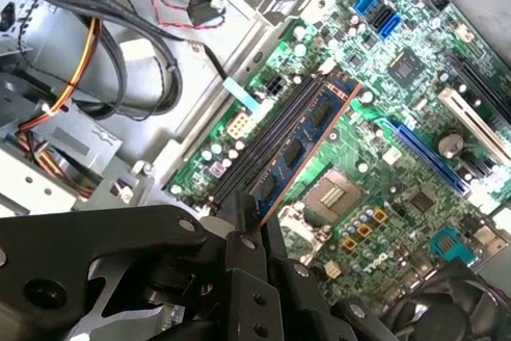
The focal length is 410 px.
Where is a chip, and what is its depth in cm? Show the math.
Location: (405, 70)
Edges: (396, 58), (416, 78)
Size in pixels = √((416 - 396)² + (78 - 58)²) = 28 px
Real size ≈ 2.2 cm
Depth = focal length × real size / size in pixels = 410 × 2.2 / 28 = 32.2 cm
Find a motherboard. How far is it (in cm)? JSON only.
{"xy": [386, 194], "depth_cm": 36.1}
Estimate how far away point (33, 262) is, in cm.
7.4
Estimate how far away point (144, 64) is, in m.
0.32
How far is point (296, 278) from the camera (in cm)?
11.9
